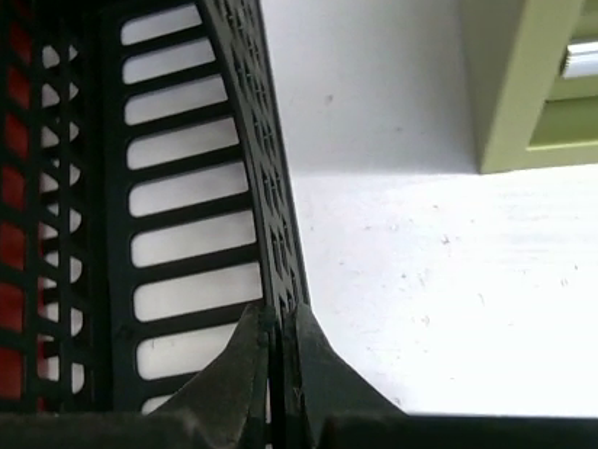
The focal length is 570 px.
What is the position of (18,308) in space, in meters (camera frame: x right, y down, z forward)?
(-0.102, 0.030, 0.202)

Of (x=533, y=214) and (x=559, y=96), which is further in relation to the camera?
(x=533, y=214)

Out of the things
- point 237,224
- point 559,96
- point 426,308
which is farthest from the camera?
point 237,224

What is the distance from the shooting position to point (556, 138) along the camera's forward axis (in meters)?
0.209

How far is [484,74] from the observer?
0.207m

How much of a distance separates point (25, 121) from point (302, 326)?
16.1 centimetres

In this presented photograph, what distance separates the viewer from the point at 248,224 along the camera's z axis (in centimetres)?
24.1

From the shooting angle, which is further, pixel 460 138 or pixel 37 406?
pixel 460 138

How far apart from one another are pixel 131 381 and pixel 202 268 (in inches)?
2.11

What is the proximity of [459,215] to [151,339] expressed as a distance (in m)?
0.134

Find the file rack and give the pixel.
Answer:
[243, 95]

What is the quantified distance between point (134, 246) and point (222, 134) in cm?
6.4

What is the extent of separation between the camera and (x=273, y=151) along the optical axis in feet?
0.671

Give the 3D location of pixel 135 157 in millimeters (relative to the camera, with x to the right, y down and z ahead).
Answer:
(-76, -31, 263)

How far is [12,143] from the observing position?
0.218m

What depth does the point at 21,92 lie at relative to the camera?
22.8 centimetres

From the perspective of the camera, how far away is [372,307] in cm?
22.0

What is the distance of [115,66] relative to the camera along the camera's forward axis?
0.280 m
